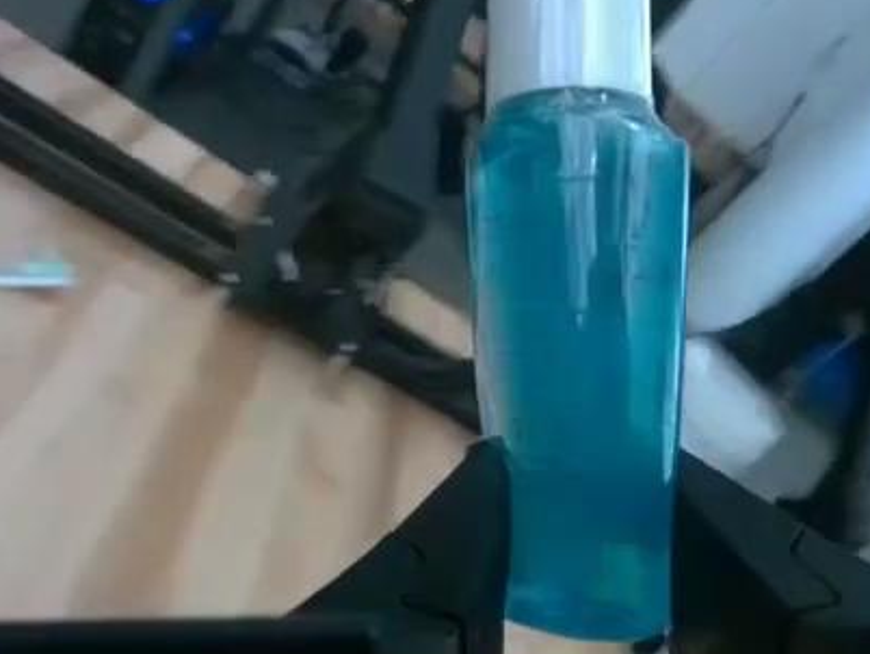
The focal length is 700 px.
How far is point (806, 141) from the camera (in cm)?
427.9
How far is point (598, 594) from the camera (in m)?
0.094
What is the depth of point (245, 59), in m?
2.677
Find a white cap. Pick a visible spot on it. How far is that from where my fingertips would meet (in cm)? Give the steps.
Where the fingertips would meet: at (582, 470), depth ≈ 11.0 cm
White cap: at (565, 3), depth ≈ 9.1 cm
Forward = object depth - fingertip depth = 9.1 - 11.0 = -1.9 cm
Right of the fingertips ≈ -0.4 cm
Down from the fingertips ≈ -6.4 cm
Straight-line distance = √(forward² + right² + down²) = √((-1.9)² + (-0.4)² + (-6.4)²) = 6.7 cm
